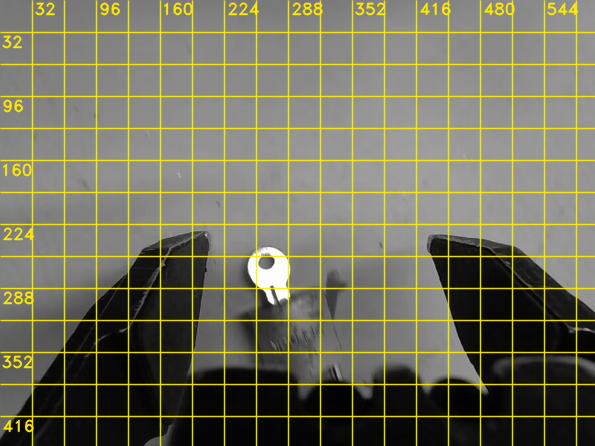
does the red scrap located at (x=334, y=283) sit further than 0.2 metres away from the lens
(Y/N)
N
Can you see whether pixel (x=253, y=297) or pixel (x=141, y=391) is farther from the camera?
Pixel (x=253, y=297)
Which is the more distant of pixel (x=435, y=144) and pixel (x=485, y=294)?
Pixel (x=435, y=144)
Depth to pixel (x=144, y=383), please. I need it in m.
Around 0.063 metres
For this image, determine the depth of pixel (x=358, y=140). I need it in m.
Around 0.131 metres
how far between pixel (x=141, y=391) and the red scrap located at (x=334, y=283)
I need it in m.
Around 0.069 metres
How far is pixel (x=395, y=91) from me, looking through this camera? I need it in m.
Around 0.137 metres
